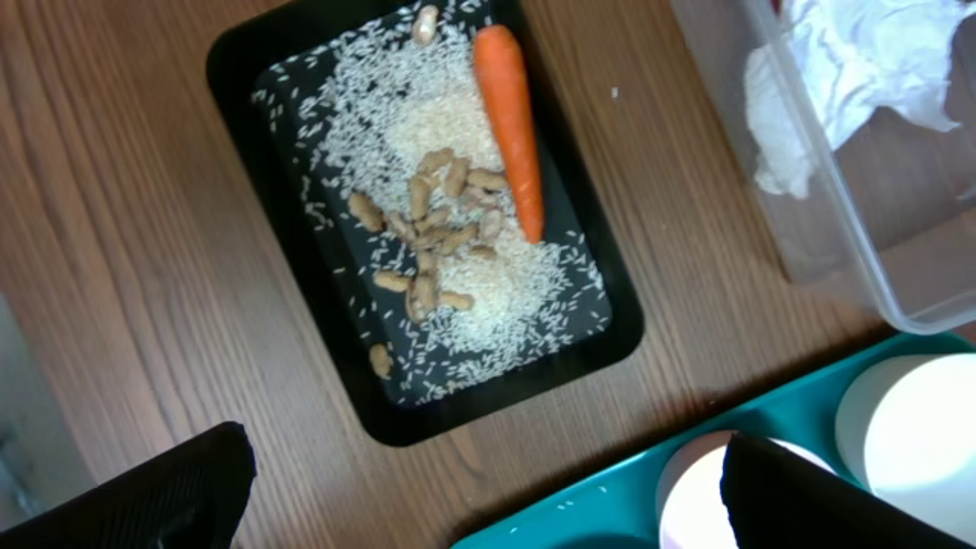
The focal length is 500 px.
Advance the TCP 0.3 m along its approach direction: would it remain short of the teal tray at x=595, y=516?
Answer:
No.
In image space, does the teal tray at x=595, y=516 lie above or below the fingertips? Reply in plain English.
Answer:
In the photo, the teal tray at x=595, y=516 is below the fingertips.
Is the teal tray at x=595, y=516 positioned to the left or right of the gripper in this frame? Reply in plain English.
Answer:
Right!
